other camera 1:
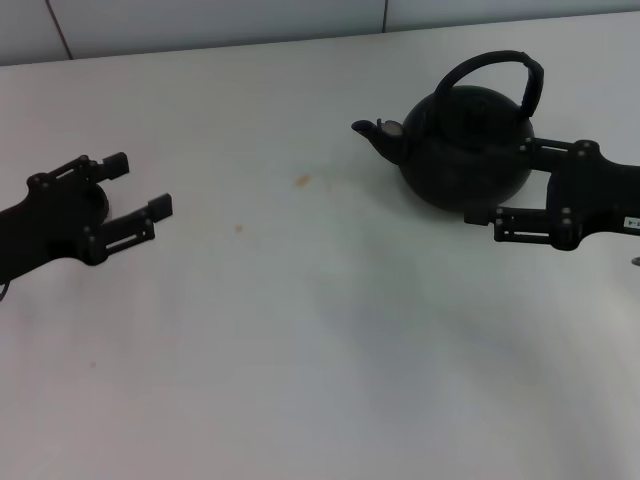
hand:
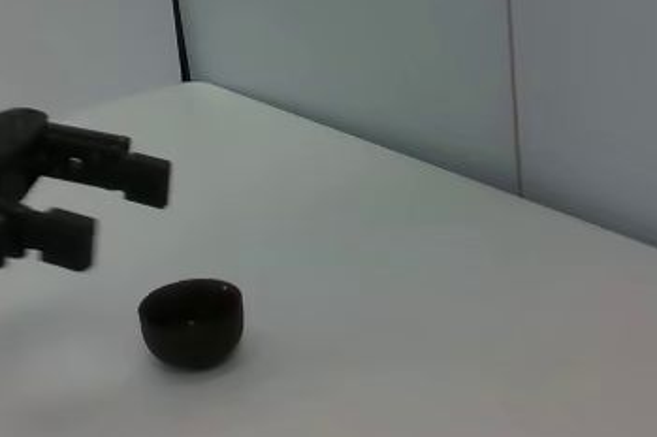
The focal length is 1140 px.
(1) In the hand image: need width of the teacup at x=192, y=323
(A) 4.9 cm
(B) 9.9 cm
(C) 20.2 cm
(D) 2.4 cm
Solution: (A)
